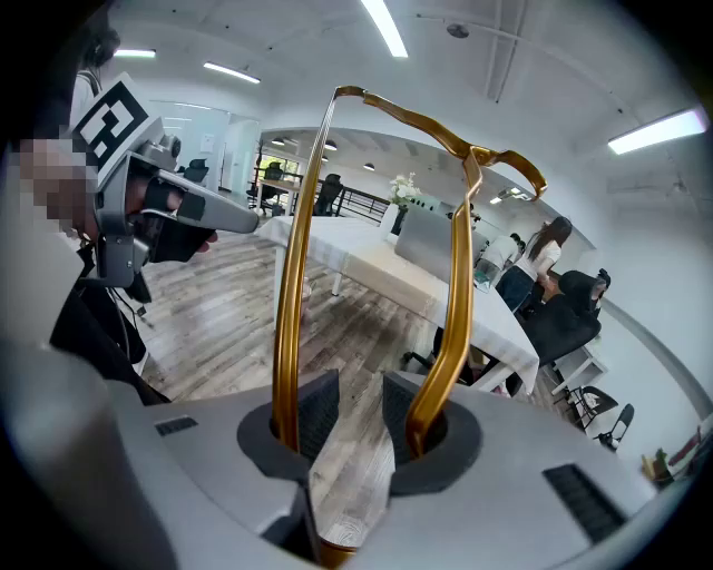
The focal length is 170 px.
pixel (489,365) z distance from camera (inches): 23.1
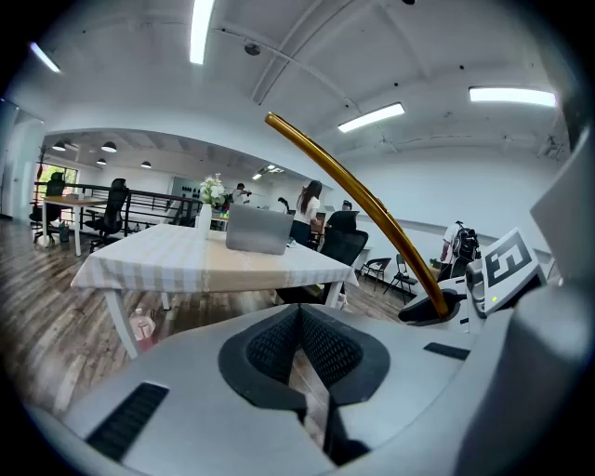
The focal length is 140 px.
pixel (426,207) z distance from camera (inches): 87.2
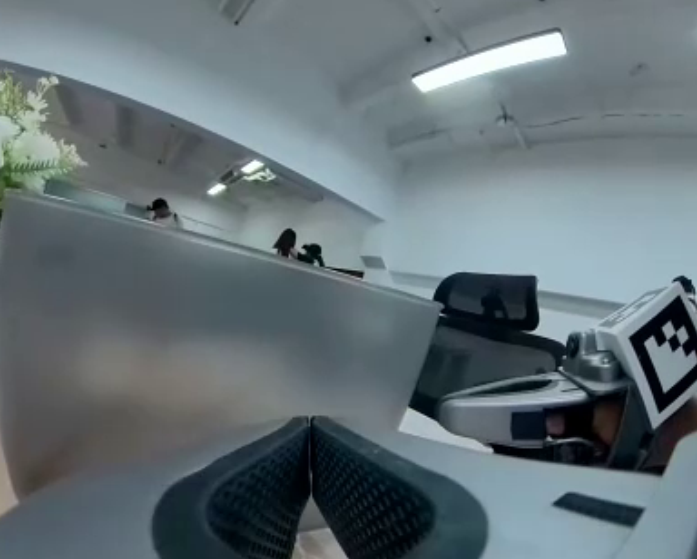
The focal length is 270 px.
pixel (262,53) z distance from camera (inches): 83.2
